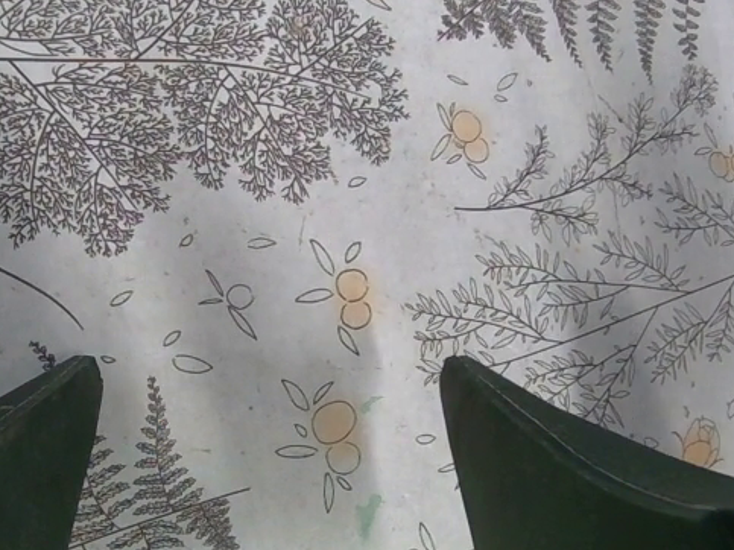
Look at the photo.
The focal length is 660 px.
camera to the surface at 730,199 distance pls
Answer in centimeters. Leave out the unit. 24.8
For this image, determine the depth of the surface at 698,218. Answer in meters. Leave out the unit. 0.240
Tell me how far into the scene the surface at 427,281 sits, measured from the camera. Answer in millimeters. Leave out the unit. 190
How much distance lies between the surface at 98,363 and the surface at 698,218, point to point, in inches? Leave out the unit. 8.0
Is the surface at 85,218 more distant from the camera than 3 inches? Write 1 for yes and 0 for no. 1
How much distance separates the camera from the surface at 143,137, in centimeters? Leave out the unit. 15.6
